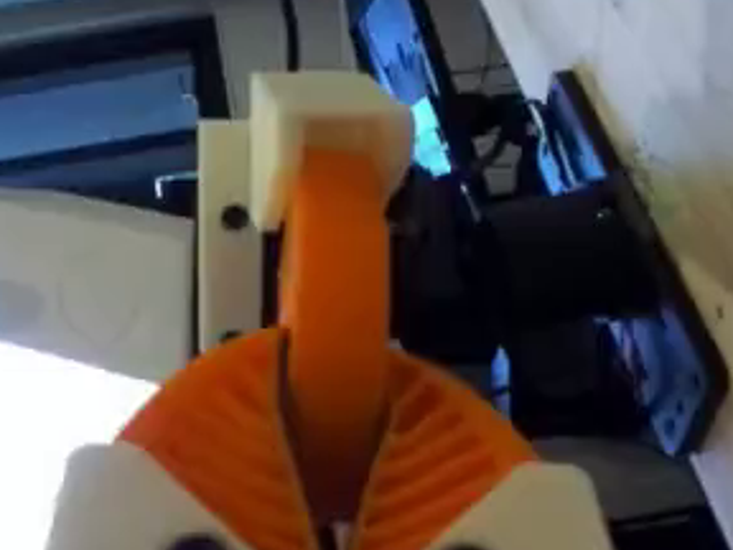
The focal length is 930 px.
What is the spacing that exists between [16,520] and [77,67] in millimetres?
1715

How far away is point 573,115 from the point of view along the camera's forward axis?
0.478 m

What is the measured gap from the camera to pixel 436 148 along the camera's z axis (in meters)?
0.816

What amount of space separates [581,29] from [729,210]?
0.157 metres

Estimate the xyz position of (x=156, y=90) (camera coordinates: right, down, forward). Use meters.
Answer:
(-0.768, -0.673, 3.385)

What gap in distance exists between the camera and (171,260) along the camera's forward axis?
0.302 meters

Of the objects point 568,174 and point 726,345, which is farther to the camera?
point 568,174

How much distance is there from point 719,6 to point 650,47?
0.197 ft

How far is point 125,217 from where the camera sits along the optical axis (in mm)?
312

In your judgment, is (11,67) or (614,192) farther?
(11,67)

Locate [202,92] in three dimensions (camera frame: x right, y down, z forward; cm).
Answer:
(-59.0, -65.1, 332.9)

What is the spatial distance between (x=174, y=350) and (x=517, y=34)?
0.362m

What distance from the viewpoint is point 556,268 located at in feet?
1.430

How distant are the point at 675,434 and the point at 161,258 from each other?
25.0 centimetres

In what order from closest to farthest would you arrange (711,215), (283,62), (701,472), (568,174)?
1. (711,215)
2. (701,472)
3. (568,174)
4. (283,62)

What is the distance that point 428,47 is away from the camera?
83.6cm

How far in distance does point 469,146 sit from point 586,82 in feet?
1.082

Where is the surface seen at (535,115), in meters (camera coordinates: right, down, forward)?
(0.095, -0.089, 0.533)

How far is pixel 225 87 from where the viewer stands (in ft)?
10.902

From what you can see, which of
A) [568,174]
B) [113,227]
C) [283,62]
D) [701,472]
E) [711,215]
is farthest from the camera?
[283,62]

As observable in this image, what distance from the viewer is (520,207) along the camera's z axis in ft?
1.490

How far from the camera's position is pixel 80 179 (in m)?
3.246

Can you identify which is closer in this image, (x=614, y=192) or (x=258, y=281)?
(x=258, y=281)
